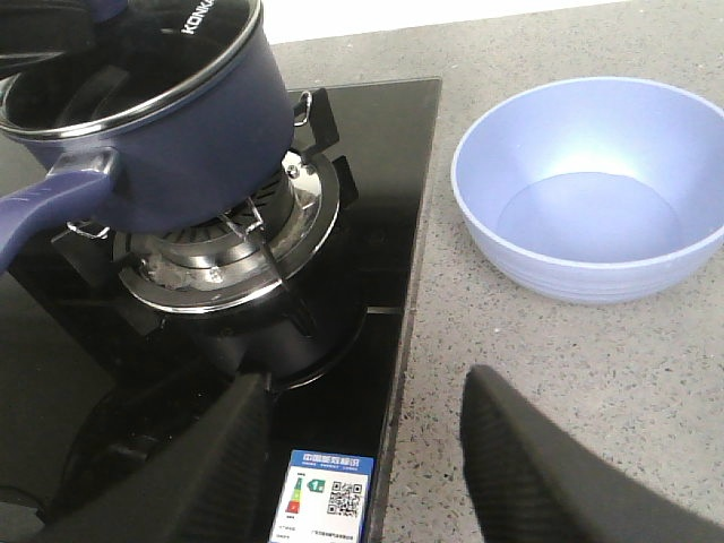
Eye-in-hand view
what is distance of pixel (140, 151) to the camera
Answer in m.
I'd estimate 0.293 m.
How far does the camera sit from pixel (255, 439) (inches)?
About 4.0 in.
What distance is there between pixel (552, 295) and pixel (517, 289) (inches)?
Somewhere around 2.0 in.
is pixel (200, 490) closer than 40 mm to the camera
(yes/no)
no
